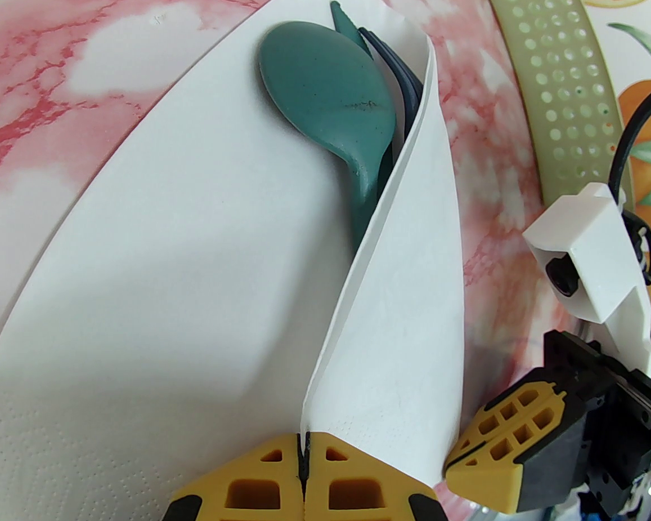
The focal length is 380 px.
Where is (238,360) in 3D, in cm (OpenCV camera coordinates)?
(-1.9, 2.2, 8.2)

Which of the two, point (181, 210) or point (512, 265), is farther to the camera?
point (512, 265)

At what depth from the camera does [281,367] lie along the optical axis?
0.297ft

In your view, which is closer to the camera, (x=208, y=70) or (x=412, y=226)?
(x=208, y=70)

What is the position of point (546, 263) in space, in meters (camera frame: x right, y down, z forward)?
(0.094, 0.001, 0.141)

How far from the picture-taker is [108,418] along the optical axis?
0.201 feet

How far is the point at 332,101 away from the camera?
0.09 metres

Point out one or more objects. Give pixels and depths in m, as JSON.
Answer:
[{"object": "teal spoon", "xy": [323, 95], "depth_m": 0.085}]

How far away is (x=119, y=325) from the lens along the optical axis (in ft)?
0.21

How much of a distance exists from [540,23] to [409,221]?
0.24 m

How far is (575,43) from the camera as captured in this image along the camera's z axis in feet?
0.63

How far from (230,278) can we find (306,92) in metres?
0.05

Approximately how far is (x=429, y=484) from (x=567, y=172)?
0.23 metres

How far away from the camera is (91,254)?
2.39 inches

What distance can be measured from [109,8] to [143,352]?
0.249ft

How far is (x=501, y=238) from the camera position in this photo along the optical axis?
19.2 centimetres

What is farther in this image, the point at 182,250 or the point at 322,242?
the point at 322,242

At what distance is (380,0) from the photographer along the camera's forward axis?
0.403 ft
